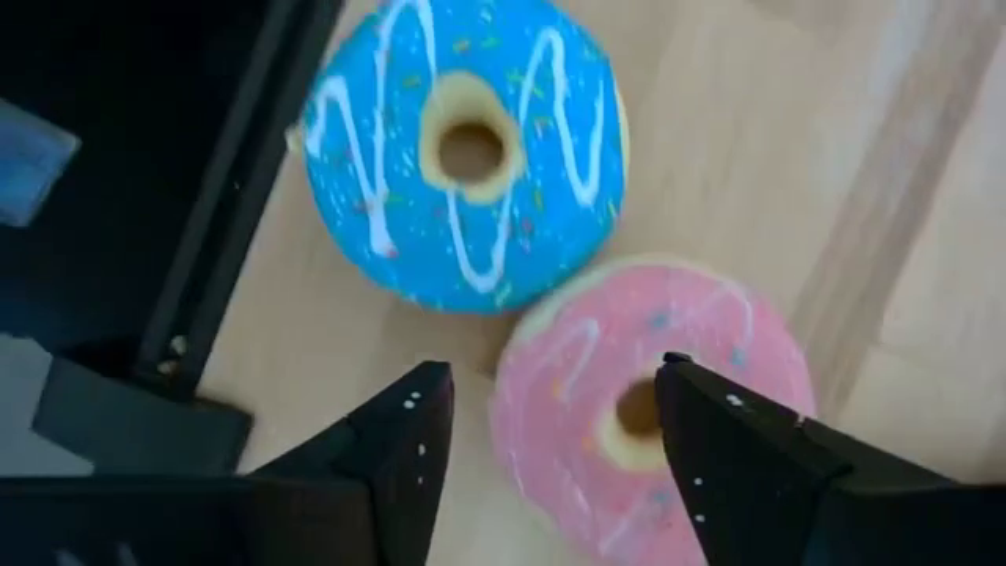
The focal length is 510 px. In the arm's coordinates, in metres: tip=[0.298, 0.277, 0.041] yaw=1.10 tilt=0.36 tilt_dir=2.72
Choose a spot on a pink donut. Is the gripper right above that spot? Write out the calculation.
Pink donut: at (648, 307)
Spot straight below the gripper: (548, 361)
Offset right in the picture ~ 0.024 m
Offset up in the picture ~ 0.013 m
Picture right, in the arm's axes = (cos(yaw), sin(yaw)) = (cos(1.10), sin(1.10)) = (0.454, 0.891)
Picture up, in the arm's axes = (-sin(yaw), cos(yaw)) = (-0.891, 0.454)
Move = offset right * picture right + offset up * picture up = 0.024 * (0.454, 0.891) + 0.013 * (-0.891, 0.454) = (-0.001, 0.027) m
New position = tip + move = (0.298, 0.277) + (-0.001, 0.027) = (0.297, 0.304) m
Distance to move = sqrt((-0.001)**2 + 0.027**2) = 0.027 m
Lined up (within 0.02 m)? 0.027 >= 0.02, so no
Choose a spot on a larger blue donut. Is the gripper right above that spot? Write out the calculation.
Larger blue donut: at (469, 253)
Spot straight below the gripper: (548, 361)
Offset right in the picture ~ -0.019 m
Offset up in the picture ~ 0.026 m
Picture right, in the arm's axes = (cos(yaw), sin(yaw)) = (cos(1.10), sin(1.10)) = (0.454, 0.891)
Picture up, in the arm's axes = (-sin(yaw), cos(yaw)) = (-0.891, 0.454)
Move = offset right * picture right + offset up * picture up = -0.019 * (0.454, 0.891) + 0.026 * (-0.891, 0.454) = (-0.032, -0.005) m
New position = tip + move = (0.298, 0.277) + (-0.032, -0.005) = (0.266, 0.272) m
Distance to move = sqrt((-0.032)**2 + (-0.005)**2) = 0.032 m
Lined up (within 0.02 m)? 0.032 >= 0.02, so no
